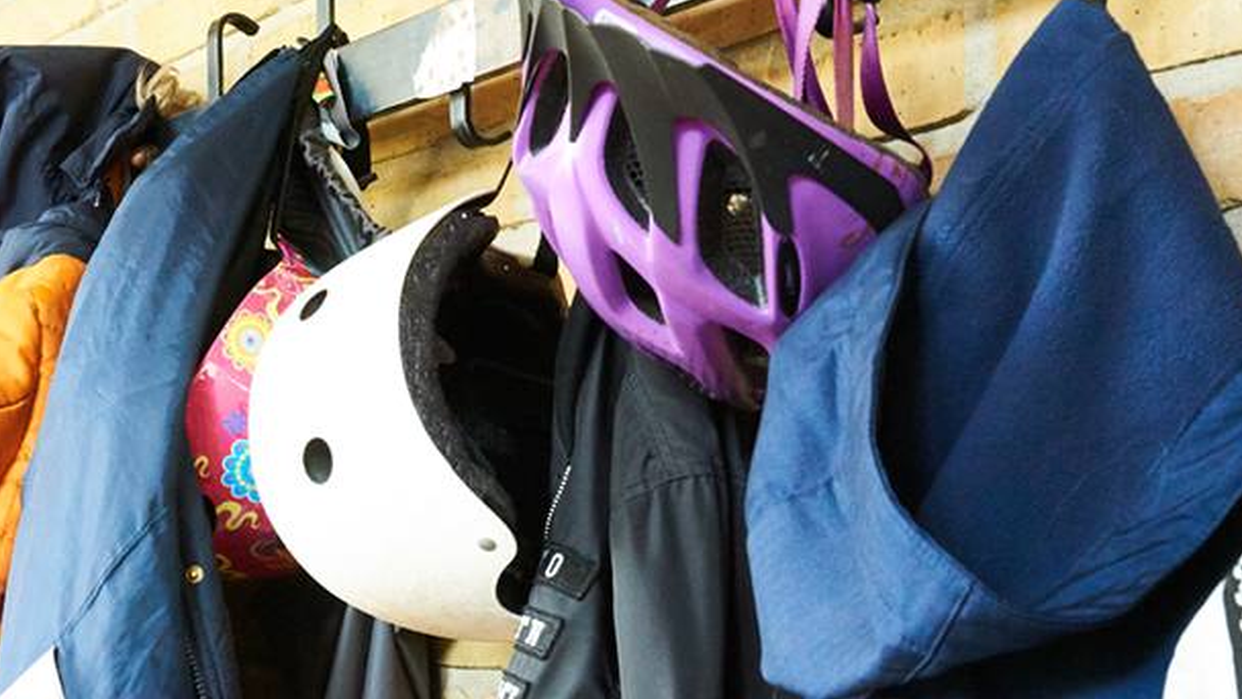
Width across the white bike helmet located at (413, 424), please. (in feet) Answer in a sentence.
Answer:
That'd be about 0.7 feet.
If you stretched a string from the floral patterned helmet located at (233, 426) straight to the white bike helmet located at (413, 424), how long would it be? (in feet) Tell me briefly.
Answer:
approx 0.7 feet
